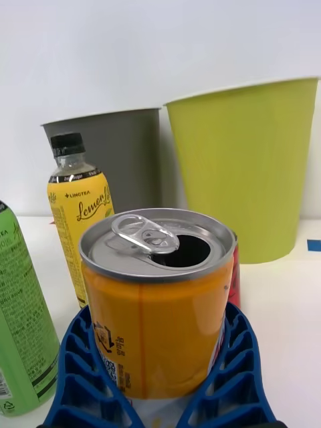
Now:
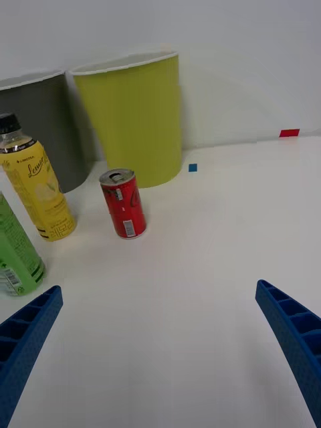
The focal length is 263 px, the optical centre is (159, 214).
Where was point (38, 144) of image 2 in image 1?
[101, 176]
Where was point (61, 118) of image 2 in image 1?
[143, 158]
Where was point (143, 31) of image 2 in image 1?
[261, 67]
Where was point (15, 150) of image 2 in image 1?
[68, 180]
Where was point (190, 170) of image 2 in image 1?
[310, 248]
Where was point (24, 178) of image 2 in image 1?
[70, 221]
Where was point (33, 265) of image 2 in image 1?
[39, 366]
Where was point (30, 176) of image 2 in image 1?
[79, 219]
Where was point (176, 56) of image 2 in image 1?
[315, 80]
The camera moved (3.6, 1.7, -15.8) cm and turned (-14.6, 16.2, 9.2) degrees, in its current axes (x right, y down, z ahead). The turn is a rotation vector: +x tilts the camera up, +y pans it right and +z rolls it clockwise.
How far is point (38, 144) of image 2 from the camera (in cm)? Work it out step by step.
Match in image 1: (101, 176)
Lens distortion: small
With the camera's turn undone = (101, 176) rotated by (14.6, -16.2, -9.2) degrees = (-6, 113)
Shift in x = -6 - 38 = -44 px
Pixels from centre = -6 - 159 = -165 px
Depth = (focal length * move right - pixels from centre * move ahead) / shift = (263 * 3.6 - (-165) * (-15.8)) / (-44) = (946.8 - 2607) / (-44) = -1660.2 / (-44) = 37.7 cm
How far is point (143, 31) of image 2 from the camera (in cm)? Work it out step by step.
Match in image 1: (261, 67)
Lens distortion: too large to triangulate
Depth by eye ~ 52.8 cm
